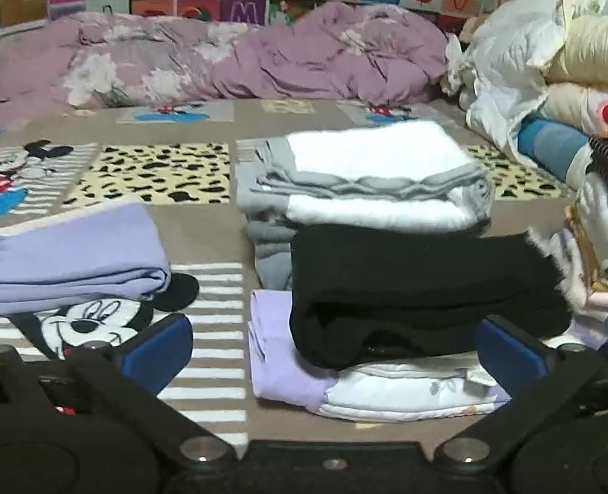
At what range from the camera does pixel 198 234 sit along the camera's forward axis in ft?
1.75

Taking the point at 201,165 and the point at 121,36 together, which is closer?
the point at 201,165

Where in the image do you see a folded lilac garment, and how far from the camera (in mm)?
[55,259], 420 mm

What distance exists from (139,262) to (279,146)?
0.607ft

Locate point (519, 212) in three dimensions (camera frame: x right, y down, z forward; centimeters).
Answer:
(33.0, -4.9, 62.2)

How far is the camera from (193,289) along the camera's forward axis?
0.43 m

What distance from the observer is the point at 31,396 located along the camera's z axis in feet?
0.23

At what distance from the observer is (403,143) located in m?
0.45

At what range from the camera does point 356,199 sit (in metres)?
0.40

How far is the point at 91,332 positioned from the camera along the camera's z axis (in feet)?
1.20

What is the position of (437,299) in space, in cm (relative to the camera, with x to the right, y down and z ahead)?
(8.7, 3.5, 28.1)

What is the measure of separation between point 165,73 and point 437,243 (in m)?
1.08

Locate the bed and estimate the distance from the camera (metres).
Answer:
(215,214), 0.581 metres

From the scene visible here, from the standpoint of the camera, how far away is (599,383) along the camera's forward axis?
7.0 cm

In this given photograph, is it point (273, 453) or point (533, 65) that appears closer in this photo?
point (273, 453)

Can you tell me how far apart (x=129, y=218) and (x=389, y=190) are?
308 millimetres

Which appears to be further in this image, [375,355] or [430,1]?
[430,1]

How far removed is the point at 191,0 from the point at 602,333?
155.5 centimetres

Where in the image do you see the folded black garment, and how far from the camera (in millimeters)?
(423, 288), 284 millimeters

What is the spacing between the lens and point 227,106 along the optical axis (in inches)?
44.00
